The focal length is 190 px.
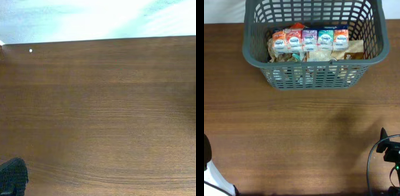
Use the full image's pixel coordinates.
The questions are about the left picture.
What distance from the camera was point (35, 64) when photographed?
0.635m

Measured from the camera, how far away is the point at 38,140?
0.553 meters

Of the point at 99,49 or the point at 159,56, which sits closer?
the point at 159,56

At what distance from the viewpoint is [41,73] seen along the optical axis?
2.029 ft

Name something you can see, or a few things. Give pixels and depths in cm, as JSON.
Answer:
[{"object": "white wall", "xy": [86, 19], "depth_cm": 52.0}]

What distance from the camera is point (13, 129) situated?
58.3cm

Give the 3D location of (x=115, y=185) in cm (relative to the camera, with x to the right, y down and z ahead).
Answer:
(4.3, 21.7, 46.5)

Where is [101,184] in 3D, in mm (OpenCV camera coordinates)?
(9, 217, 474)

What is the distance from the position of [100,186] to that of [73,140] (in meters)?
0.139

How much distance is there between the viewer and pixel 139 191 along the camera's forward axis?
44.5cm

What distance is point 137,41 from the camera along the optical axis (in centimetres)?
57.0

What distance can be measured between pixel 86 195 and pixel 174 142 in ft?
0.852

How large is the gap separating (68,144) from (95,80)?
0.194m

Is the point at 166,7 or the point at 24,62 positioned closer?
the point at 166,7

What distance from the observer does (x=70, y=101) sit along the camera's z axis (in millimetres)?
564

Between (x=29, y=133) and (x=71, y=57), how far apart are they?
0.255 m

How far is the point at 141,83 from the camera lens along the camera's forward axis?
0.527 metres

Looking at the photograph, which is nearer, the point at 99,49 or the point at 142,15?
the point at 142,15
